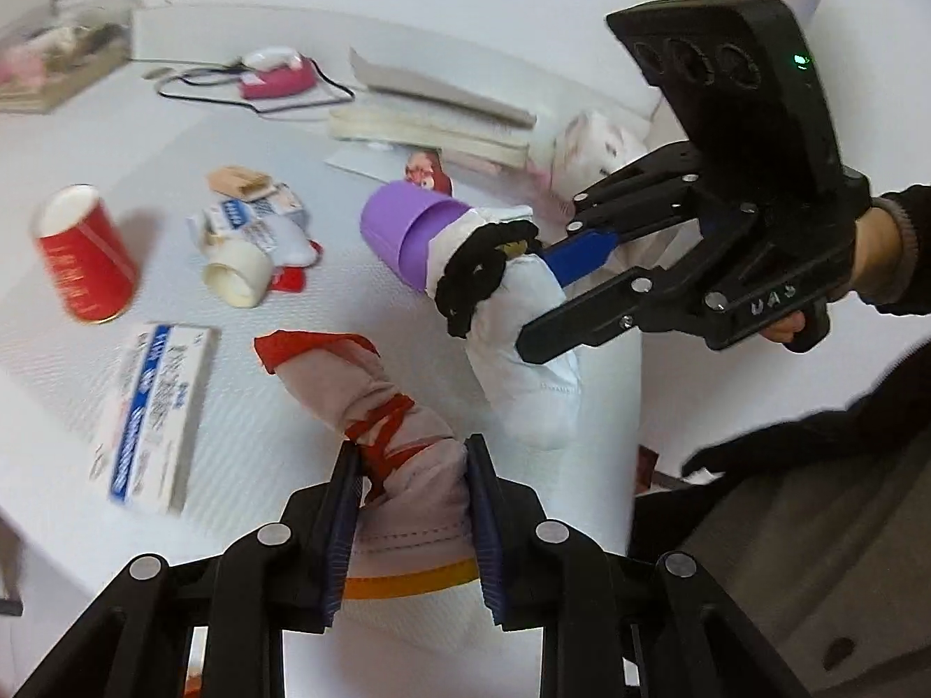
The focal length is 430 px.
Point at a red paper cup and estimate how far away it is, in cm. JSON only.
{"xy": [91, 268], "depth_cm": 21.6}
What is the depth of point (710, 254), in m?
0.113
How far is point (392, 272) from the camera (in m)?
0.311
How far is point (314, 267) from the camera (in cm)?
30.2
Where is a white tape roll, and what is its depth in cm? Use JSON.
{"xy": [239, 272], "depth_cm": 24.5}
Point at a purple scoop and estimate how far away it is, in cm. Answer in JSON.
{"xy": [402, 214], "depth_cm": 26.6}
